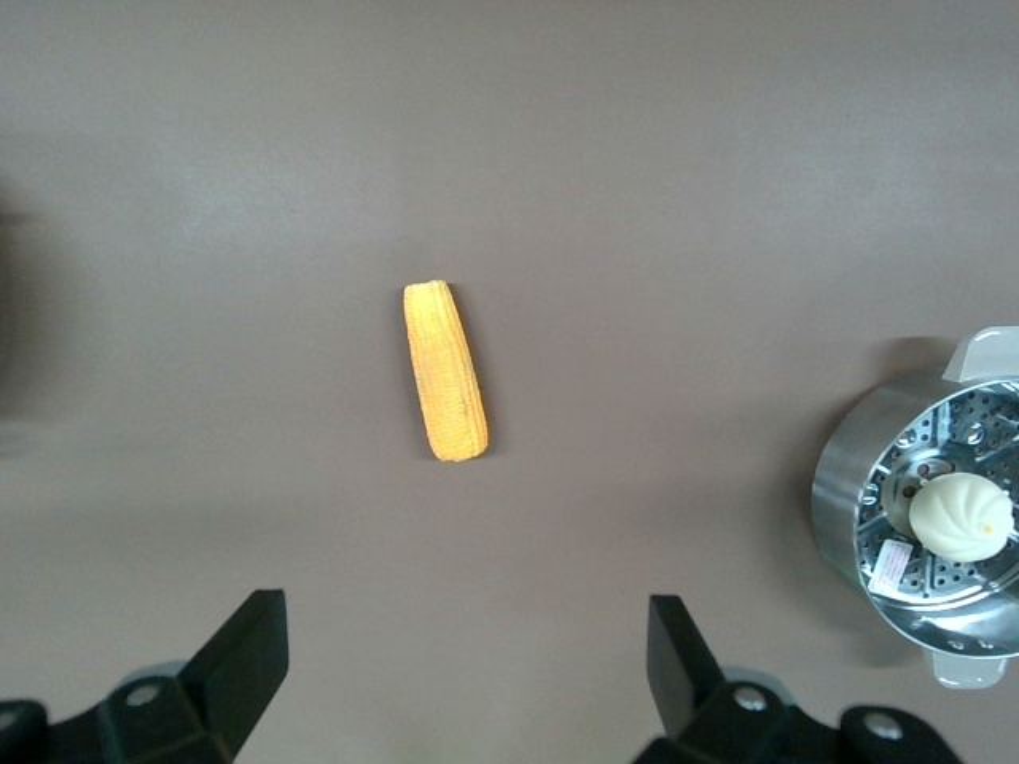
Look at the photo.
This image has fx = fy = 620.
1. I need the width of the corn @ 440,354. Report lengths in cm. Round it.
About 5cm.
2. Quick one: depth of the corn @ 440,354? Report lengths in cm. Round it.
50cm, roughly.
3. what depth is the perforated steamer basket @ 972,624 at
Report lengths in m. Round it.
0.57m, roughly.
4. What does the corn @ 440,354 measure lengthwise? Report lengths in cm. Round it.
Looks like 15cm.
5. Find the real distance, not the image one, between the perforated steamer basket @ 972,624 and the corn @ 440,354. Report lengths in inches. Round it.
Best guess: 22in.
